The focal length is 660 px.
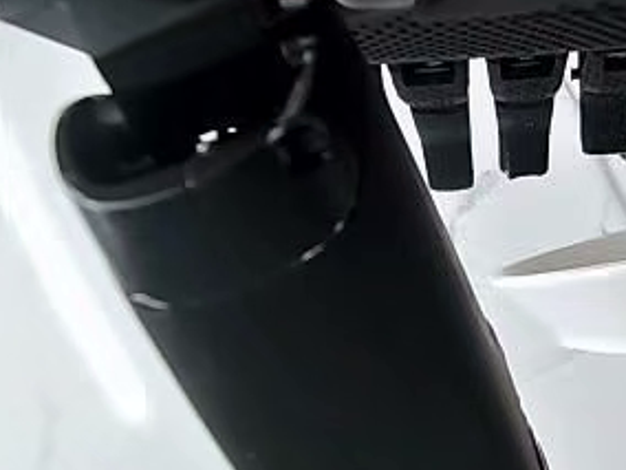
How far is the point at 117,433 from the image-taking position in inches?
24.20

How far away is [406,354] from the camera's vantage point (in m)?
0.070

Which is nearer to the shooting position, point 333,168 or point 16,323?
point 333,168

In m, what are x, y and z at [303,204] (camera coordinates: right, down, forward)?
(-0.001, -0.003, 0.062)

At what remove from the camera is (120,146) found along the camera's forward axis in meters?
0.066

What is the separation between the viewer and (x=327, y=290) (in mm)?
66

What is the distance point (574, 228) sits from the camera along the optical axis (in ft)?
1.656

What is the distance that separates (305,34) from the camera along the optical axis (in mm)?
63

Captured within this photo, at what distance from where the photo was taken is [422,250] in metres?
0.069

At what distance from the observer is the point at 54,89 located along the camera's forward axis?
0.626 metres

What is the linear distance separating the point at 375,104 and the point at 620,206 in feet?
1.596

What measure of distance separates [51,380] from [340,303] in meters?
0.619

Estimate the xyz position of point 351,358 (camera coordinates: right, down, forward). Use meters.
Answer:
(0.004, 0.013, 0.069)

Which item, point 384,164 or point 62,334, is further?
point 62,334

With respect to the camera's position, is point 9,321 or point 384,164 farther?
point 9,321

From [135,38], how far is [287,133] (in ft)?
0.049

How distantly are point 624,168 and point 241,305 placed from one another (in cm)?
49.5

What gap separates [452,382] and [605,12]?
0.046 metres

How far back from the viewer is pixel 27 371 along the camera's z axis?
0.637 meters

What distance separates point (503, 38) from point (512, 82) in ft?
0.204

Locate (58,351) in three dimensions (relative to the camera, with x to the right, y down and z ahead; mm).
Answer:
(-217, 102, 630)
